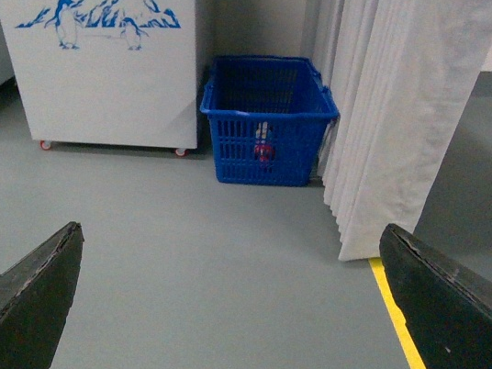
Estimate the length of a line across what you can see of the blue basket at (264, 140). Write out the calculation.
True size ≈ 30.0 cm
Edges: (208, 117), (328, 123)
Size in pixels = √((328 − 208)² + (123 − 117)²) = 120 px
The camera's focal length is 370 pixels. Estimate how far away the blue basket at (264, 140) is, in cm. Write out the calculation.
Distance = focal length × true size ÷ size in pixels = 370 × 30.0 ÷ 120 = 92.5 cm
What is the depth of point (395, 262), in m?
0.09
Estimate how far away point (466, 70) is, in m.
0.58
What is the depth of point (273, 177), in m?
1.04
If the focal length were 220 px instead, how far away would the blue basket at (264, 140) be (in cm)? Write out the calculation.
Distance = focal length × true size ÷ size in pixels = 220 × 30.0 ÷ 120 = 55.0 cm
